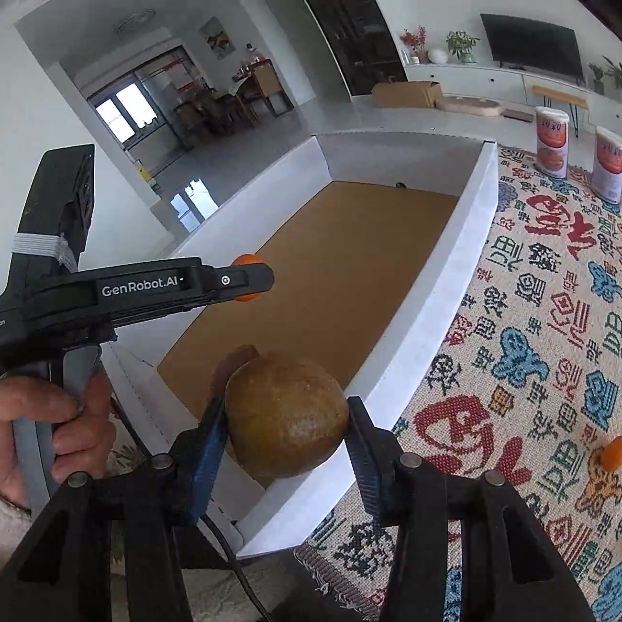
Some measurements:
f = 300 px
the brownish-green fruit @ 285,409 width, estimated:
4.5 cm
